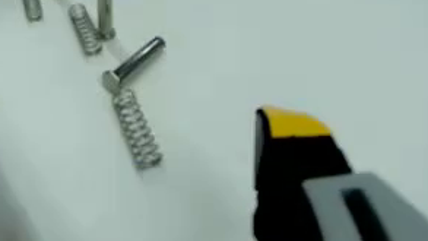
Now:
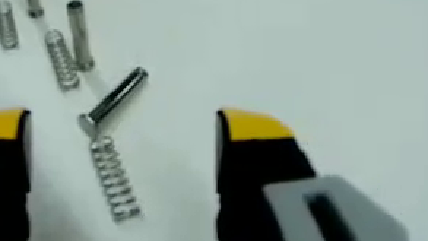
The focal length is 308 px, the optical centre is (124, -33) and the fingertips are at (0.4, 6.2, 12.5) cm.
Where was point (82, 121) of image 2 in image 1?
[106, 79]
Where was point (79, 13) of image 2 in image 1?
out of view
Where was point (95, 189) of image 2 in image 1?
[118, 139]
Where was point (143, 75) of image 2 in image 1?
[161, 42]
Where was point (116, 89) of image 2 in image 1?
[137, 51]
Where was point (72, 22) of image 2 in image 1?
out of view
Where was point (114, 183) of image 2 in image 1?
[136, 134]
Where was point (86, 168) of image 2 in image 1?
[109, 121]
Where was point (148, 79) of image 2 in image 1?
[166, 47]
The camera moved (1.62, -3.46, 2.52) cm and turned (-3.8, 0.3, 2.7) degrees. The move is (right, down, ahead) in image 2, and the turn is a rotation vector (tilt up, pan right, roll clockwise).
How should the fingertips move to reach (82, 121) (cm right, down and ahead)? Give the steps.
In image 1: (106, 79)
Lens distortion: too large to triangulate
Depth ≈ 17.3 cm
Right of the camera ≈ -2.6 cm
Down from the camera ≈ 9.6 cm
Offset = (right, down, depth) - fingertips = (-2.6, 9.6, 17.3) - (0.4, 6.2, 12.5) = (-3.0, 3.4, 4.8) cm
Would closing now pinch that exact spot? no
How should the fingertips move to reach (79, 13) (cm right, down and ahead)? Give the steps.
In image 1: out of view, so can't triangulate
Depth ≈ 19.4 cm
Right of the camera = (x - centre x) × depth / focal length = (79 - 124) × 19.4 / 308 = -2.8 cm
Down from the camera = (y - centre y) × depth / focal length = (13 - (-33)) × 19.4 / 308 = 2.9 cm
Offset = (right, down, depth) - fingertips = (-2.8, 2.9, 19.4) - (0.4, 6.2, 12.5) = (-3.2, -3.3, 6.9) cm
Would closing now pinch that exact spot? no
